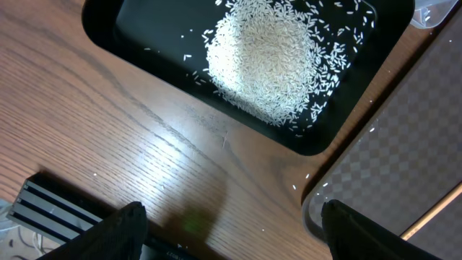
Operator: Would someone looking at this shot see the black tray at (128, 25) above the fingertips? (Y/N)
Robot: Y
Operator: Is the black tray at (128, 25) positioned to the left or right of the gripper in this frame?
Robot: left
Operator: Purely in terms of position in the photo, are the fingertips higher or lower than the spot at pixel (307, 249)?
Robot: higher
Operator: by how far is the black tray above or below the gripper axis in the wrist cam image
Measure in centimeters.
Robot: 6.3 cm up
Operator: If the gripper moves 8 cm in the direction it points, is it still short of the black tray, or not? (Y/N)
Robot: Y
